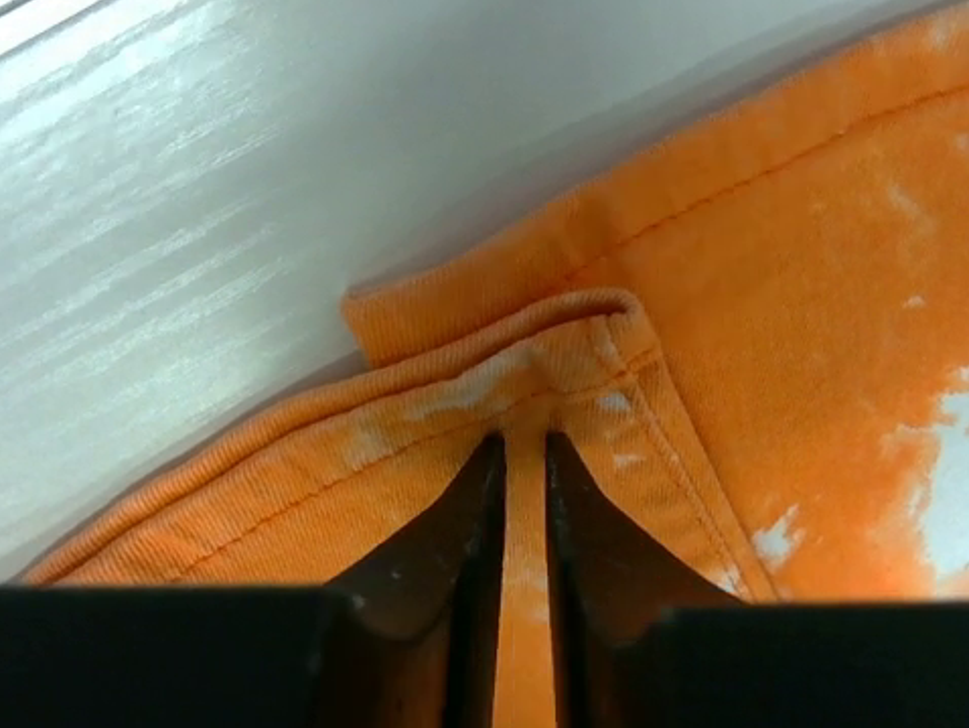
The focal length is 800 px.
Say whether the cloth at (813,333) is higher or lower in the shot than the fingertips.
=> higher
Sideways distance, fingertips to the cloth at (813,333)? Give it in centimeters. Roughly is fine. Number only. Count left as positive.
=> -6
